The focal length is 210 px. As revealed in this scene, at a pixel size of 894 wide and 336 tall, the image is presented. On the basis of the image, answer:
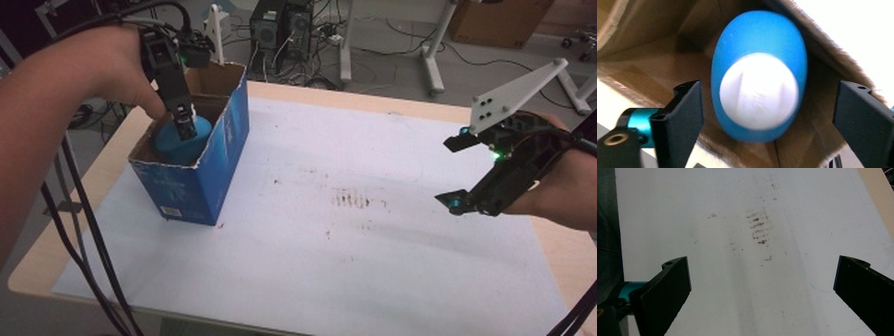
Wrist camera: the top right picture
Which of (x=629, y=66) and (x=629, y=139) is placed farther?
(x=629, y=66)

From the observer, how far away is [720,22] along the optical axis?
0.878ft

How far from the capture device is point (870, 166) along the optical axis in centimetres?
7.7

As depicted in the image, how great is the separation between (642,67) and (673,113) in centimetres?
9.4

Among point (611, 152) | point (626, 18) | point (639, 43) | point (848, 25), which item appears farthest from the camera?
point (848, 25)

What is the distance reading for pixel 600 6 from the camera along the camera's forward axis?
0.188 meters

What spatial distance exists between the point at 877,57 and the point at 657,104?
0.902 ft

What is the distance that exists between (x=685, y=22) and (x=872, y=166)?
0.252 m

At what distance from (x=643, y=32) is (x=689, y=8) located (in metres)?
0.101

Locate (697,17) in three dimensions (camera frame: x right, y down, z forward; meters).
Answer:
(-0.060, -0.084, 0.266)

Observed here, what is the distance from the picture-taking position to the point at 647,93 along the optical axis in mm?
132

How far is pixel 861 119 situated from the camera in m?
0.083

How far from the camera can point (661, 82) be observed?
0.504 ft

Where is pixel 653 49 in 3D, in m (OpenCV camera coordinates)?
(-0.082, -0.031, 0.186)

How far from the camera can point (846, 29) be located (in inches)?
10.34

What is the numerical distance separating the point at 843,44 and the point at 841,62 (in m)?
0.174

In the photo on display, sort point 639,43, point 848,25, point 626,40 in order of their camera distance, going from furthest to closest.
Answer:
point 848,25 → point 639,43 → point 626,40

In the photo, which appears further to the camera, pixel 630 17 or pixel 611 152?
pixel 630 17

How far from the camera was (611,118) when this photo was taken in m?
0.312

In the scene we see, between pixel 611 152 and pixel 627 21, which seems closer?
pixel 611 152

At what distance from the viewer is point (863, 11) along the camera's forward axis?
25.6 centimetres

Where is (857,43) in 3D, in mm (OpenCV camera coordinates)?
(146, -53, 267)

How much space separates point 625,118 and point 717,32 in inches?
8.23
